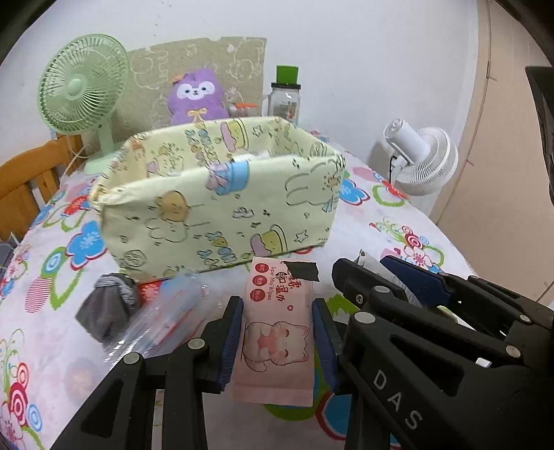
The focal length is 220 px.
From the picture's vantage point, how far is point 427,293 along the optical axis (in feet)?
0.329

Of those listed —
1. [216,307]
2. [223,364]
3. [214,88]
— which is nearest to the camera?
[223,364]

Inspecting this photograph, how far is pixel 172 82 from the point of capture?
42.9 centimetres

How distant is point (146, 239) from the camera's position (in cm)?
13.8

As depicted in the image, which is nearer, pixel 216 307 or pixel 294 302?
pixel 294 302

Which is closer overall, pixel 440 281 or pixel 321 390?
pixel 440 281

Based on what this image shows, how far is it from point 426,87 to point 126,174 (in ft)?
3.466

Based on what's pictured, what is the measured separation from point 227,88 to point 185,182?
53.6 centimetres

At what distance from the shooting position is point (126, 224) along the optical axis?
12.4cm

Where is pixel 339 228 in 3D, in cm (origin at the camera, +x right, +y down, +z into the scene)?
(7.3, 0.3, 25.1)

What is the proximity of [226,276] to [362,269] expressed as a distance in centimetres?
12.2

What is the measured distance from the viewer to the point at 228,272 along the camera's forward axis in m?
0.190

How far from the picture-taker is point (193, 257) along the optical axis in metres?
0.167

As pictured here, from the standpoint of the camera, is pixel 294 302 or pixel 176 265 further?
pixel 176 265

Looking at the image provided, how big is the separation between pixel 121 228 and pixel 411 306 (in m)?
0.168

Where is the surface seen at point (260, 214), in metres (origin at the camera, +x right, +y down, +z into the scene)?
(-0.012, -0.008, 0.163)

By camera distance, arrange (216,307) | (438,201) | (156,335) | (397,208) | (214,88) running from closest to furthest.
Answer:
(156,335) → (216,307) → (397,208) → (214,88) → (438,201)

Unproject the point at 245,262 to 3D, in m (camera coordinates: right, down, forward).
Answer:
(-0.029, 0.035, 0.201)

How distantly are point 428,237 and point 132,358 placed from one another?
33.2cm

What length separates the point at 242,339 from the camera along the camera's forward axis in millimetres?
98

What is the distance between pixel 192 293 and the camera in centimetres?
14.7

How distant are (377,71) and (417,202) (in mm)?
775

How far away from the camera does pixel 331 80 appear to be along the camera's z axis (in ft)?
1.887
